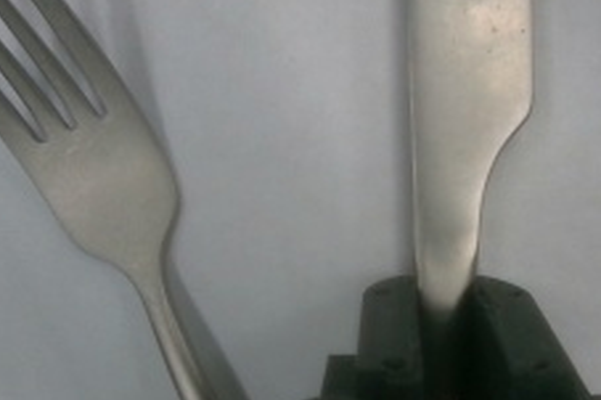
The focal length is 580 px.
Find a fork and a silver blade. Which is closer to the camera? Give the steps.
Fork: pixel (86, 147), depth ≈ 10.4 cm
Silver blade: pixel (467, 1), depth ≈ 8.2 cm
Depths: 8.2 < 10.4
Answer: silver blade
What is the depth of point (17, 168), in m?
0.10
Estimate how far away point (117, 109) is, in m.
0.10
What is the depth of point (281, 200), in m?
0.11
